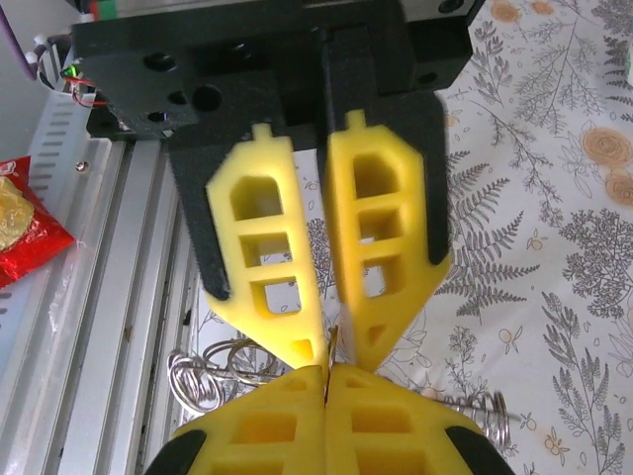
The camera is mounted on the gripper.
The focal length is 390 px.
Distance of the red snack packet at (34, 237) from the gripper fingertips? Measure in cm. It measures 25.9 centimeters.
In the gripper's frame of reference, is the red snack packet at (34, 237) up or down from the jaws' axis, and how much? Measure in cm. Go 3.9 centimeters down.
